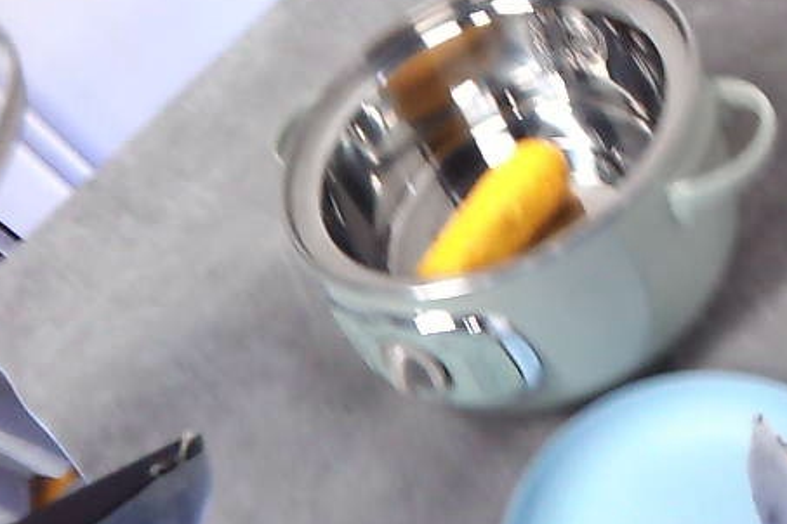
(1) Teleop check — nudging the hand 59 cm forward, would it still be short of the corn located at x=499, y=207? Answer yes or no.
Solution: No.
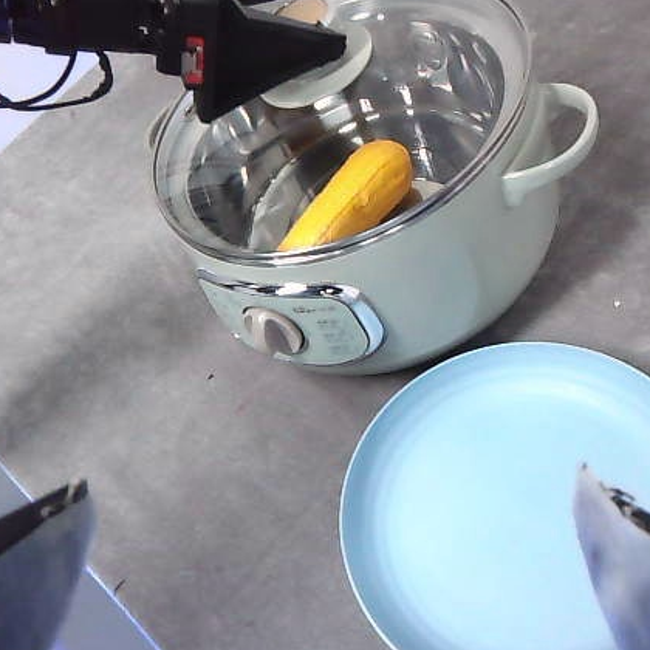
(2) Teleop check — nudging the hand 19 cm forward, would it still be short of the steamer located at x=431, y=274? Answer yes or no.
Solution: Yes.
